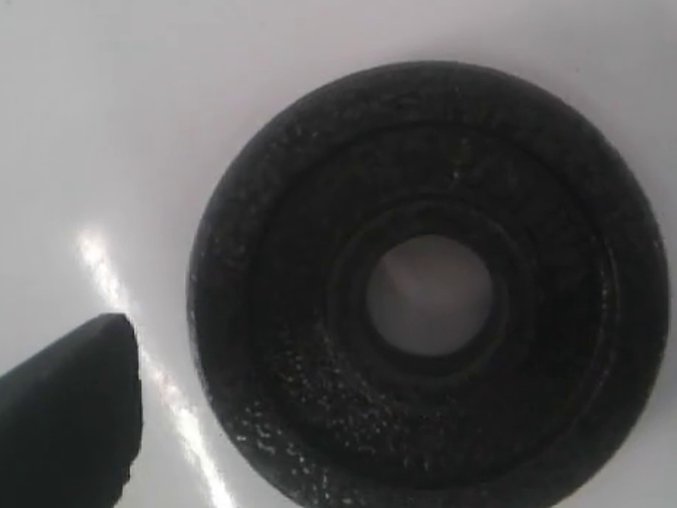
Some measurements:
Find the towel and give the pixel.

I'd need a view that shows the towel, and this one doesn't.

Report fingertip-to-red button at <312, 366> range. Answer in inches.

No red button in view, so I can't say.

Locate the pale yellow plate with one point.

I can't answer that: there isn't a pale yellow plate in the photo.

